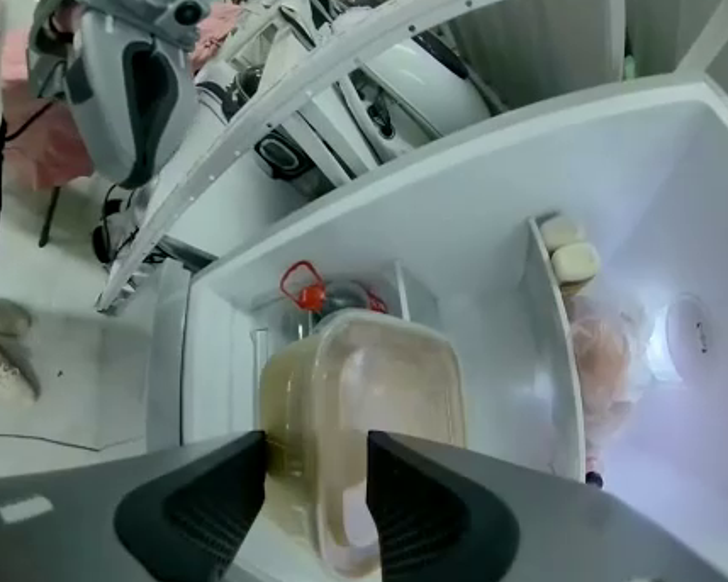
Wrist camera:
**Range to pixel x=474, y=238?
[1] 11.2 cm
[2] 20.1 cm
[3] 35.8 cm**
3

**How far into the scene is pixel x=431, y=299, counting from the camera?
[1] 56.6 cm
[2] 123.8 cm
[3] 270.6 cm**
1

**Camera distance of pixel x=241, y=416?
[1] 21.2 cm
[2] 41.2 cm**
2

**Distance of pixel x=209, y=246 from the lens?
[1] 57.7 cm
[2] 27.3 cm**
1

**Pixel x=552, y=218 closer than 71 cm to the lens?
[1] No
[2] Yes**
2

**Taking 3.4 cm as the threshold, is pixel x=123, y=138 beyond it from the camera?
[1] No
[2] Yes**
2

